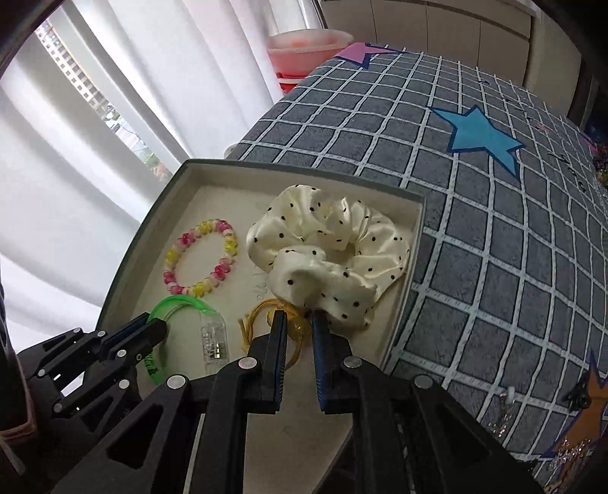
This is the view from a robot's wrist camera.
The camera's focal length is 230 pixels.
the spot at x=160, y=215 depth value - 18.7 centimetres.
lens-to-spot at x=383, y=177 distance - 17.3 centimetres.
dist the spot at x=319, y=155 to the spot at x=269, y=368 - 18.2 centimetres.
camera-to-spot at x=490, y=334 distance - 10.7 centimetres.
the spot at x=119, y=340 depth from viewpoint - 12.4 centimetres.
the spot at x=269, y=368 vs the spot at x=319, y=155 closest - The spot at x=269, y=368.
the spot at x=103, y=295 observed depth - 42.2 centimetres.
